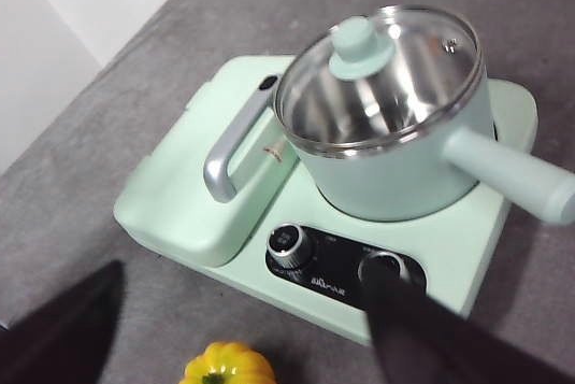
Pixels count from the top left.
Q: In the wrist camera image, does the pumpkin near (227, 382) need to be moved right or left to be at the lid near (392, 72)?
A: right
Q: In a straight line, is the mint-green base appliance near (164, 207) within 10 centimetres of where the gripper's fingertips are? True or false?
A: false
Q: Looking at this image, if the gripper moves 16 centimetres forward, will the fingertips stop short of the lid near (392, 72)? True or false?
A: true
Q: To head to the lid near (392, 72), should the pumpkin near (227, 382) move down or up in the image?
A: up
